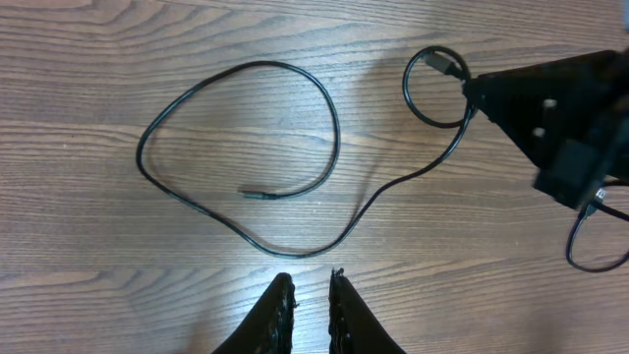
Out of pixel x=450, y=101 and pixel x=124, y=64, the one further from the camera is pixel x=450, y=101.
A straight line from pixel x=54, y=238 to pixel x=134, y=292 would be 4 inches long.
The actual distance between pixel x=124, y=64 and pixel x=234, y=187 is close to 7 inches.
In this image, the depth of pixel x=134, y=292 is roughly 14 inches.
